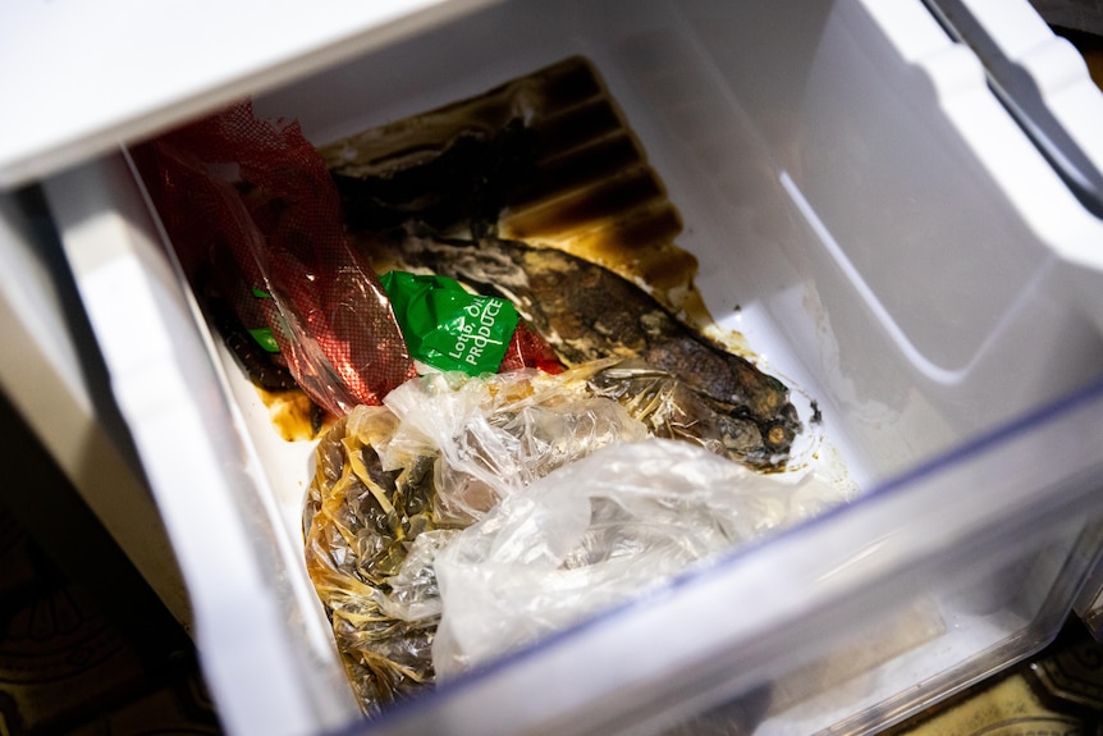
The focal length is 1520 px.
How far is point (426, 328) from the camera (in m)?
0.892
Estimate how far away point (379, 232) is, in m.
0.978
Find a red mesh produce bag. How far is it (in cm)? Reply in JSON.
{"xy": [278, 251], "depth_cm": 86.5}
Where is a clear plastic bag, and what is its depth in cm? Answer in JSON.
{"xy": [598, 539], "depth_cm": 77.9}
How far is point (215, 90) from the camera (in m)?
0.660
